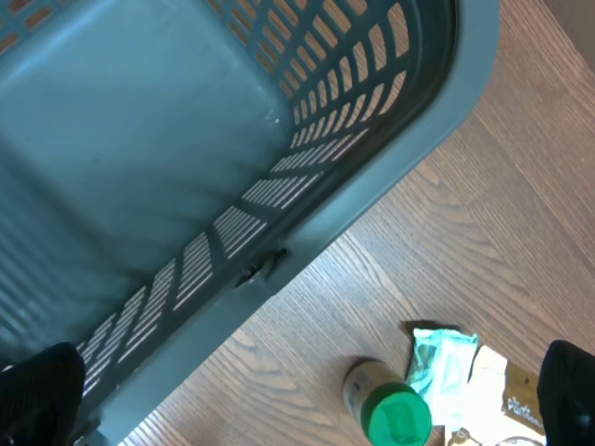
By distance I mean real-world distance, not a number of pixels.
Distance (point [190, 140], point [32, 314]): 220 millimetres
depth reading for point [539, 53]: 496 millimetres
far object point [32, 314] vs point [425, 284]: Point [425, 284]
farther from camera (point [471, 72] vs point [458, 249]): Point [458, 249]
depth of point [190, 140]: 397 millimetres
